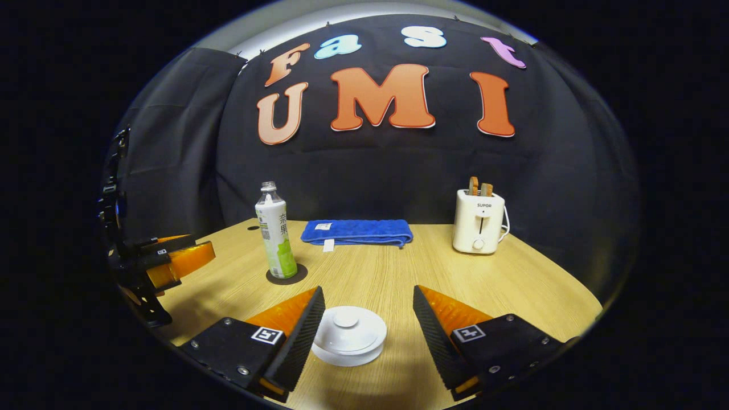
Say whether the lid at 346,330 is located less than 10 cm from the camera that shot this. No
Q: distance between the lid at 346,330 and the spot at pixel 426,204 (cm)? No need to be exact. About 59 cm
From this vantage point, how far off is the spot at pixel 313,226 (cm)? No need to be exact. About 62 cm
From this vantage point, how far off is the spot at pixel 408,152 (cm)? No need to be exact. About 61 cm
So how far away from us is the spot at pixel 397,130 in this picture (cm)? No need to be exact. About 59 cm
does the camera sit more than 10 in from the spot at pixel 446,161 Yes
